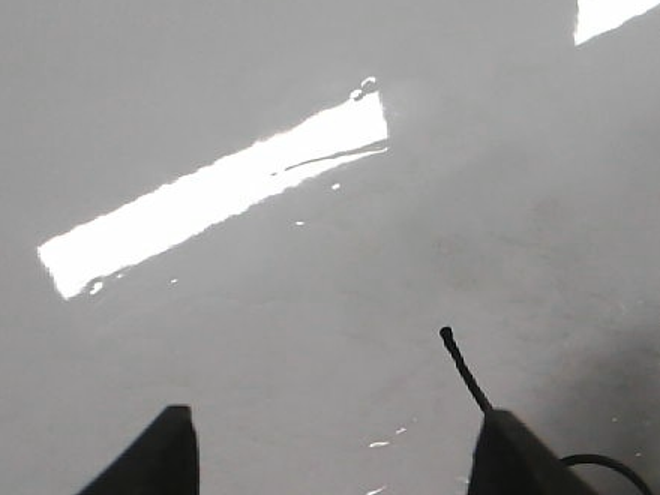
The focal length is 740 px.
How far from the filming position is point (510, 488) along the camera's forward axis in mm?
94

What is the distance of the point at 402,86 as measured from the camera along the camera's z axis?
0.326 m

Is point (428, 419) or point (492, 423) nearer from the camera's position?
point (492, 423)

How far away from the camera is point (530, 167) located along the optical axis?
0.322 meters

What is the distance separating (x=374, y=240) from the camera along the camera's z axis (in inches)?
11.47

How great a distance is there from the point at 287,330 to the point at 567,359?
0.110 metres

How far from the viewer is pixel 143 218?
274 mm

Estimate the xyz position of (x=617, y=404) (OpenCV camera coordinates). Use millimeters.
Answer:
(110, 60, 283)

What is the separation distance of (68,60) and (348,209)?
12.5cm

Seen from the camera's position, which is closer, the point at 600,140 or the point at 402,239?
the point at 402,239

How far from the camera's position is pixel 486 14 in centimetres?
35.4

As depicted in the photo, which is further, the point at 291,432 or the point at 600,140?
the point at 600,140

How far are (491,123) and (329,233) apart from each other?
95 millimetres

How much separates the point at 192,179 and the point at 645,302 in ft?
0.624

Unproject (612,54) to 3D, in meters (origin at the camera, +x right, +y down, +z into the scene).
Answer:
(0.137, -0.093, 0.360)

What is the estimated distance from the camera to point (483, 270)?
29.6 cm

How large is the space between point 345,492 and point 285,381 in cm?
4.2

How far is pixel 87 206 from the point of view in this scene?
272 mm

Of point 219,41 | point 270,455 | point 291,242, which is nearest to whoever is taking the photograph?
point 270,455

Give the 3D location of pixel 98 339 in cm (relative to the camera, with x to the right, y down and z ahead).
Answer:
(-7.9, 3.1, 25.3)

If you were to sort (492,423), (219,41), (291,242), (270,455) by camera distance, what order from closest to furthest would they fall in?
(492,423) → (270,455) → (291,242) → (219,41)

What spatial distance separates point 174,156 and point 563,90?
0.595 ft

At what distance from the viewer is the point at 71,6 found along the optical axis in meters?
0.305
